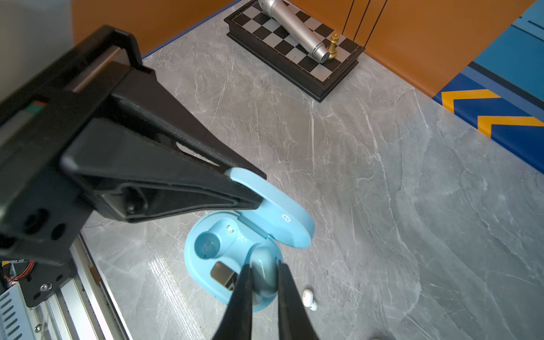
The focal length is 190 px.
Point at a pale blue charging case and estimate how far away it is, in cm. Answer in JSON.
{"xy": [235, 237], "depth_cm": 11.1}
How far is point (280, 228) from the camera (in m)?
0.11
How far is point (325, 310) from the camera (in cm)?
29.0
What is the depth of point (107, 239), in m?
0.33
